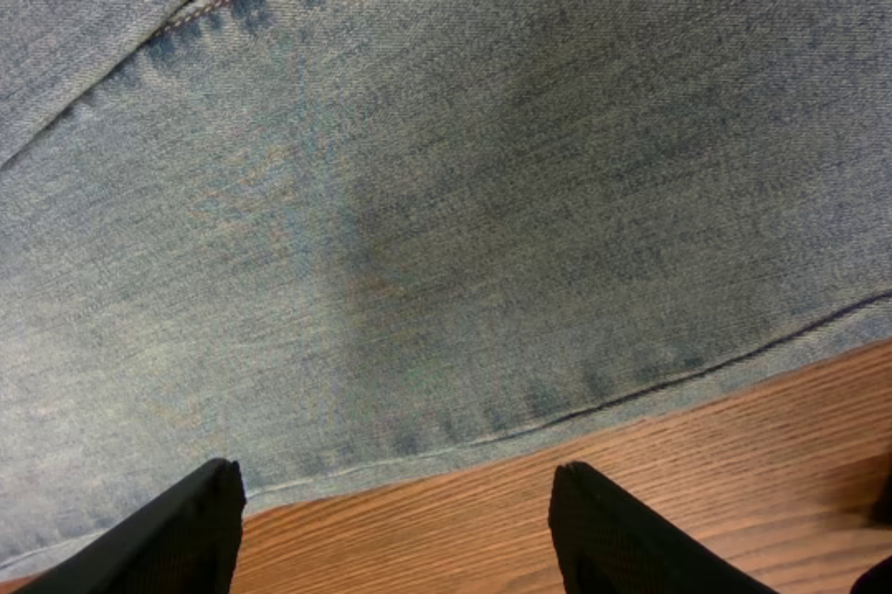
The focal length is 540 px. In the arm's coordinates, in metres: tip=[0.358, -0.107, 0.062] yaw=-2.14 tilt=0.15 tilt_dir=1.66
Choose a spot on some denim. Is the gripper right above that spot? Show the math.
Denim: pixel (397, 238)
Where the gripper would land: (424, 298)
Gap right in the picture ≈ -0.008 m
Gap up in the picture ≈ 0.018 m
Picture right, in the arm's axes = (cos(yaw), sin(yaw)) = (cos(-2.14), sin(-2.14)) = (-0.539, -0.842)
Picture up, in the arm's axes = (-sin(yaw), cos(yaw)) = (0.842, -0.539)
Move = gap right · picture right + gap up · picture up = -0.008 · (-0.539, -0.842) + 0.018 · (0.842, -0.539) = (0.019, -0.003) m
New position = tip + move = (0.358, -0.107) + (0.019, -0.003) = (0.377, -0.110) m
Distance to move = √(0.019² + (-0.003)²) = 0.019 m
Lined up (within 0.02 m)? 0.019 < 0.02, so yes
